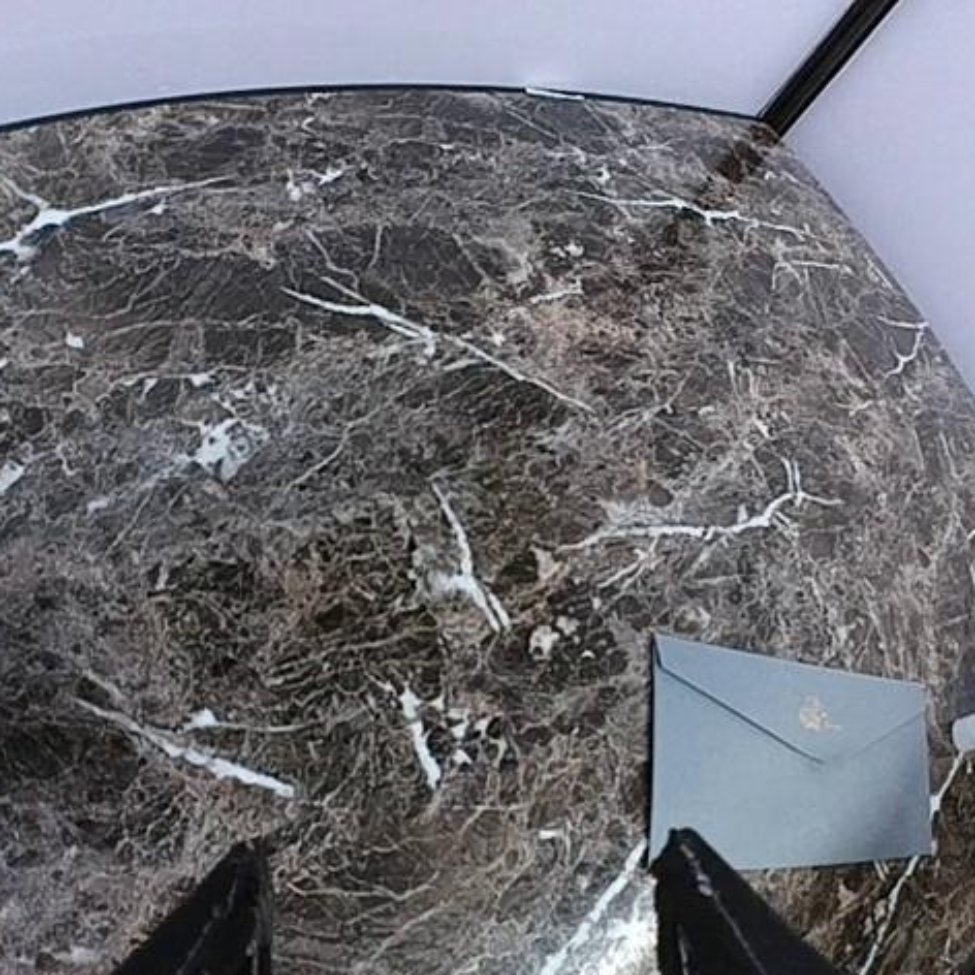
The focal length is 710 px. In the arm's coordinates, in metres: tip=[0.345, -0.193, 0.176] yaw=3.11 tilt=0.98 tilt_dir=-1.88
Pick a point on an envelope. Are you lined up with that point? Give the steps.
Envelope: at (792, 763)
Going straight down, the gripper lands at: (296, 858)
Error right in the image ≈ 0.240 m
Error up in the image ≈ 0.035 m
Image right, in the arm's axes = (cos(yaw), sin(yaw)) = (cos(3.11), sin(3.11)) = (-1.000, 0.032)
Image up, in the arm's axes = (-sin(yaw), cos(yaw)) = (-0.032, -1.000)
Move = error right × image right + error up × image up = 0.240 × (-1.000, 0.032) + 0.035 × (-0.032, -1.000) = (-0.241, -0.027) m
Goal = tip + move = (0.345, -0.193) + (-0.241, -0.027) = (0.104, -0.220) m
Length of the move = √((-0.241)² + (-0.027)²) = 0.243 m
Lined up (within 0.02 m)? 0.243 ≥ 0.02, so no
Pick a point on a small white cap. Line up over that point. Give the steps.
Small white cap: at (971, 732)
Going straight down, the gripper lands at: (296, 858)
Error right in the image ≈ 0.413 m
Error up in the image ≈ 0.038 m
Image right, in the arm's axes = (cos(yaw), sin(yaw)) = (cos(3.11), sin(3.11)) = (-1.000, 0.032)
Image up, in the arm's axes = (-sin(yaw), cos(yaw)) = (-0.032, -1.000)
Move = error right × image right + error up × image up = 0.413 × (-1.000, 0.032) + 0.038 × (-0.032, -1.000) = (-0.414, -0.025) m
Goal = tip + move = (0.345, -0.193) + (-0.414, -0.025) = (-0.069, -0.218) m
Length of the move = √((-0.414)² + (-0.025)²) = 0.415 m
Lined up already (within 0.02 m)? 0.415 ≥ 0.02, so no
